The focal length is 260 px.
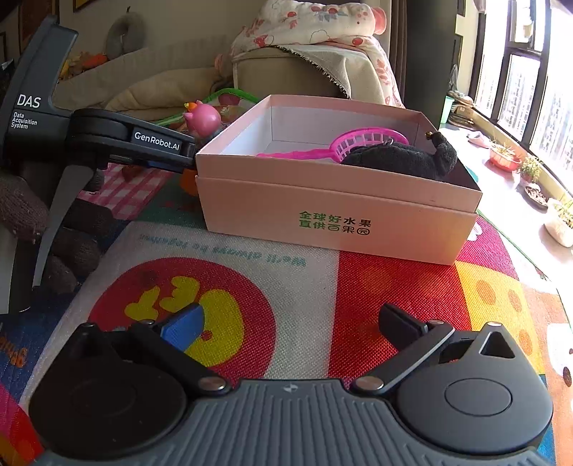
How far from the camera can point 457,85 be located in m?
2.468

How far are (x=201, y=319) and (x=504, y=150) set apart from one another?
2515 millimetres

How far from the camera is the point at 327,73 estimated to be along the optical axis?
338 mm

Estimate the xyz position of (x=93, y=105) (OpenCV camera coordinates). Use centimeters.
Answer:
(-106.8, -73.7, 101.4)

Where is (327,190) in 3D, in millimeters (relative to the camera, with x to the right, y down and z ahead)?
(23, -32, 163)

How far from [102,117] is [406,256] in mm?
210

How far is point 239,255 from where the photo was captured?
0.189 metres

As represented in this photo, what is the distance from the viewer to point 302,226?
7.32 inches

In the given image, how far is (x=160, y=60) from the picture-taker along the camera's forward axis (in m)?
0.875

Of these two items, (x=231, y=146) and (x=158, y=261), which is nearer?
(x=158, y=261)

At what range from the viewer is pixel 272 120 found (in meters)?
0.315

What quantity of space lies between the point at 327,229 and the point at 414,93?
0.896m

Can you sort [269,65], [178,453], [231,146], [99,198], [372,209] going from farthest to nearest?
[269,65] → [99,198] → [231,146] → [372,209] → [178,453]

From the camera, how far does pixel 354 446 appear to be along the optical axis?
0.036 meters

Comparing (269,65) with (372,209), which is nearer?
(372,209)

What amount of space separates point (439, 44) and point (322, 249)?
97.7cm

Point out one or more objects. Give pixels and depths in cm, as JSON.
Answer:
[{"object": "box", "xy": [340, 208], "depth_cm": 16.8}, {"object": "mat", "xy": [412, 287], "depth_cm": 16.6}]

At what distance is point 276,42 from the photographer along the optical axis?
0.405 meters
